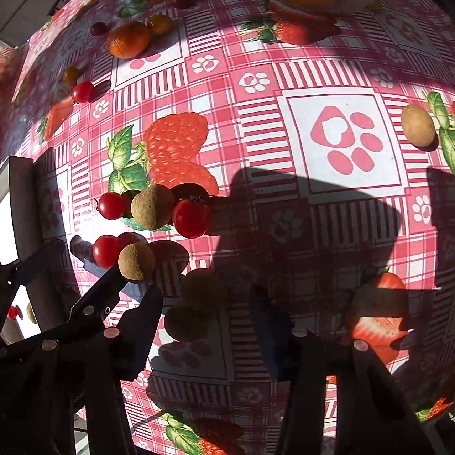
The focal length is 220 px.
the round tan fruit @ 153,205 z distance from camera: 4.5 in.
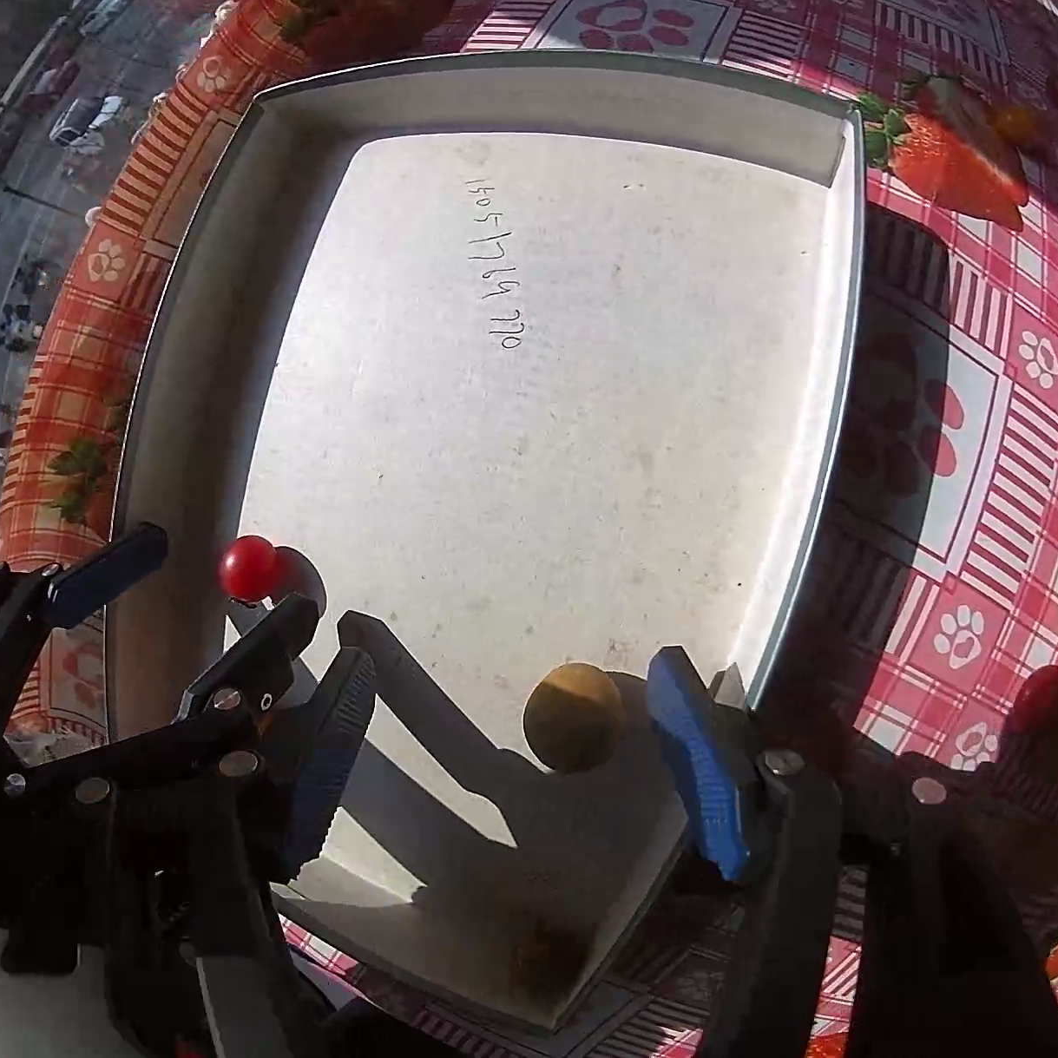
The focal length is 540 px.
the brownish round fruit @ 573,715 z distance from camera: 4.7 in.
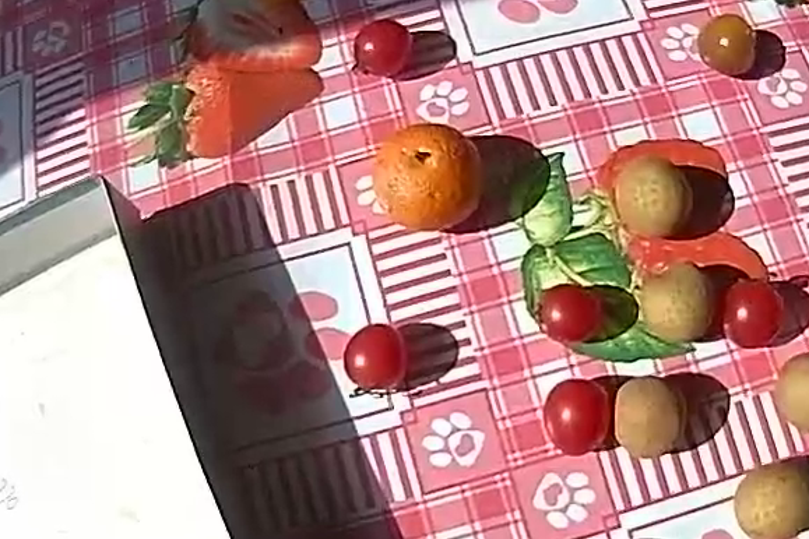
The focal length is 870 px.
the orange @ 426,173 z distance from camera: 10.7 in.
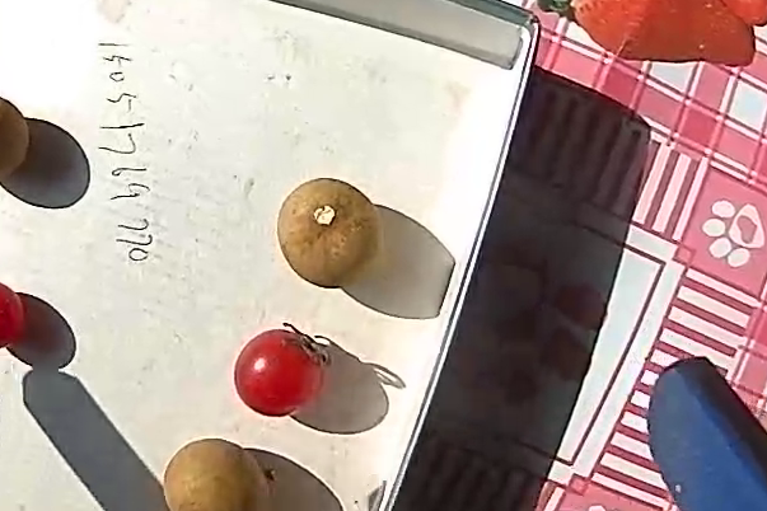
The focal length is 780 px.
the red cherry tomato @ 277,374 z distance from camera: 7.2 in.
